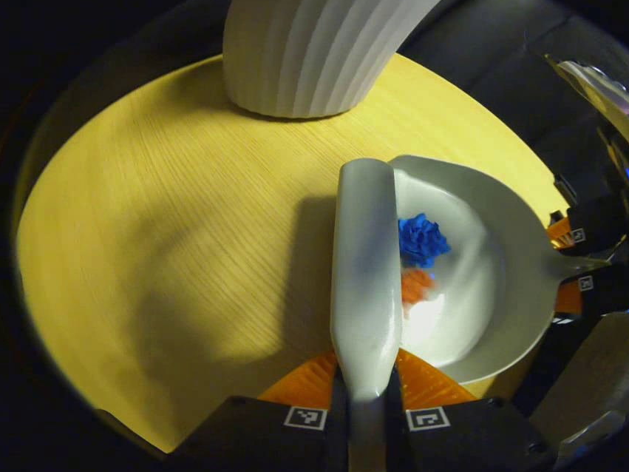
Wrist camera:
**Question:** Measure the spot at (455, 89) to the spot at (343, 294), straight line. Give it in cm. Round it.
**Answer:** It comes to 49 cm.

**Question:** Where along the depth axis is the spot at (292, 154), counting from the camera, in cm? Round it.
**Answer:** Roughly 22 cm.

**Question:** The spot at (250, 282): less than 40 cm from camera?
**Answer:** yes

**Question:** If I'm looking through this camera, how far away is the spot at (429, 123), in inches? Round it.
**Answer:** Roughly 10 in.

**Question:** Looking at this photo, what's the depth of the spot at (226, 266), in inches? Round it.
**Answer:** The camera is 7 in from the spot at (226, 266).

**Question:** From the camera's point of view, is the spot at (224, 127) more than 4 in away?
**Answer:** yes

